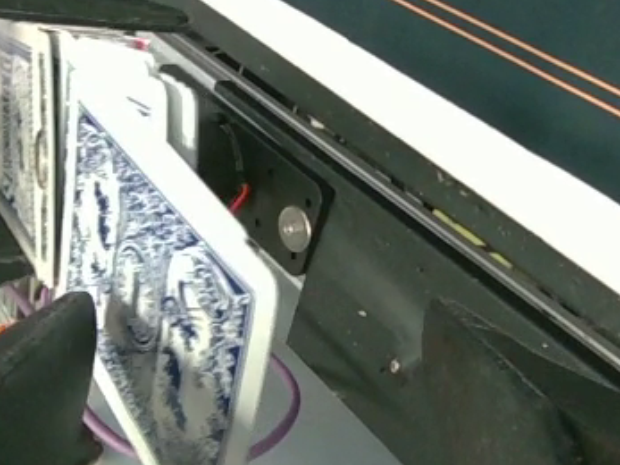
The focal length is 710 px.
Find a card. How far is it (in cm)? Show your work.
Position in the image: (20, 58)
Edges: (20, 23), (24, 250)
Size in the image = √((24 − 20)² + (250 − 23)²) = 227 px
Physical size ≈ 6.4 cm
Depth = focal length × physical size ÷ size in the image = 710 × 6.4 ÷ 227 = 20.0 cm
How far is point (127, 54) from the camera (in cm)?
13.0
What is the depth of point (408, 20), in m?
0.360
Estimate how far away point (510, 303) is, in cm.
34.7
